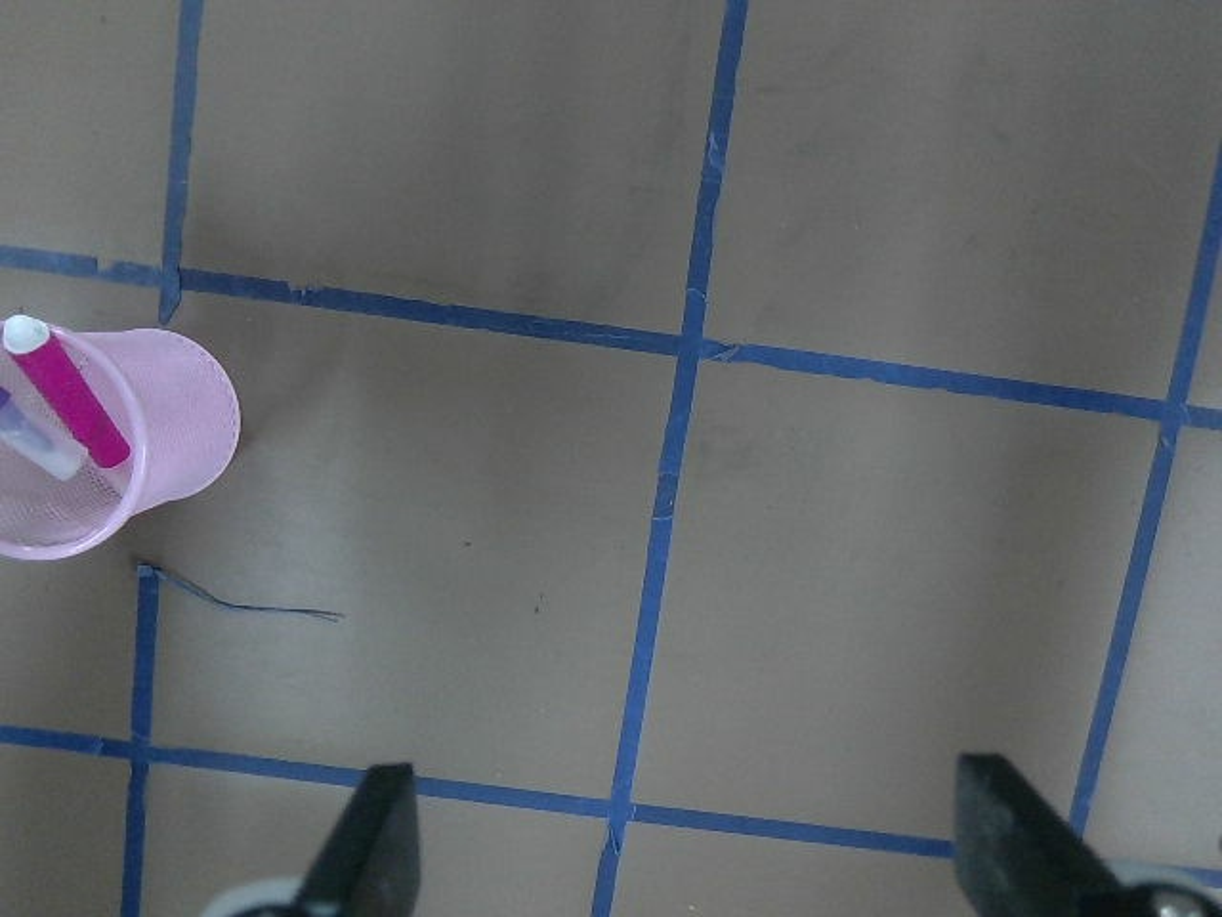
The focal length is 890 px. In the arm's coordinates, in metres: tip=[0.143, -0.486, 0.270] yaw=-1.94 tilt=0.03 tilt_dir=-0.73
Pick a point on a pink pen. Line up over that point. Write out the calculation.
Pink pen: at (73, 402)
Going straight down, the gripper lands at: (635, 526)
Gap right in the image ≈ -0.214 m
Gap up in the image ≈ 0.068 m
Image right, in the arm's axes = (cos(yaw), sin(yaw)) = (cos(-1.94), sin(-1.94)) = (-0.361, -0.933)
Image up, in the arm's axes = (-sin(yaw), cos(yaw)) = (0.933, -0.361)
Move = gap right · image right + gap up · image up = -0.214 · (-0.361, -0.933) + 0.068 · (0.933, -0.361) = (0.141, 0.175) m
New position = tip + move = (0.143, -0.486) + (0.141, 0.175) = (0.284, -0.311) m
Length of the move = √(0.141² + 0.175²) = 0.225 m
Lined up to begin with (within 0.02 m)? 0.225 ≥ 0.02, so no
